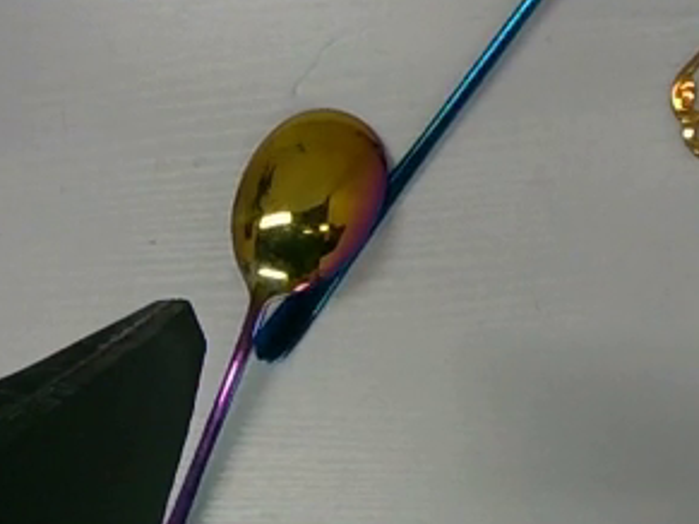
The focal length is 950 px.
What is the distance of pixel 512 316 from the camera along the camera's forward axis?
0.883ft

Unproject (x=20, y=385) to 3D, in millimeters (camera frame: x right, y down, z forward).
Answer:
(-37, 14, 113)

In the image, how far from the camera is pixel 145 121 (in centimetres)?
28.7

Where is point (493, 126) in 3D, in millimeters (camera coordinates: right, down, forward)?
(40, -38, 261)

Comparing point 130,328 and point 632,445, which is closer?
point 130,328

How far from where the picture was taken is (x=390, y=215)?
273 mm

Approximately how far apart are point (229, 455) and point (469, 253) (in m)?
0.097

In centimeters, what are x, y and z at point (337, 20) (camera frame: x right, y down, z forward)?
(-0.3, -6.8, 26.7)

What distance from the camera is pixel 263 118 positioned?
0.911ft

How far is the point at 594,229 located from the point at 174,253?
12.4cm

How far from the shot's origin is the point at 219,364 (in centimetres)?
29.5

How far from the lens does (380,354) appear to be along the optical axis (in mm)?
281

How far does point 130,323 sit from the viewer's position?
0.137m

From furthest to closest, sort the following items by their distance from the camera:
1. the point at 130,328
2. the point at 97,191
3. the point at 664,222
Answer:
1. the point at 97,191
2. the point at 664,222
3. the point at 130,328

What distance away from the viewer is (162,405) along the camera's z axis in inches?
5.54

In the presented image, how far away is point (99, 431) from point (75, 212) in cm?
18.9

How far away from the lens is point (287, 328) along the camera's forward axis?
0.284m

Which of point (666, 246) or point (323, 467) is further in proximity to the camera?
point (323, 467)

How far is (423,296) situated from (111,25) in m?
0.121

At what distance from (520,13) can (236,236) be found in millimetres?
99

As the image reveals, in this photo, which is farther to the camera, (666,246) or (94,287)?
(94,287)

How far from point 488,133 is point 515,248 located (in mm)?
33

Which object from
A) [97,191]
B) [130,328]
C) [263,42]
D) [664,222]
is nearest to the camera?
[130,328]
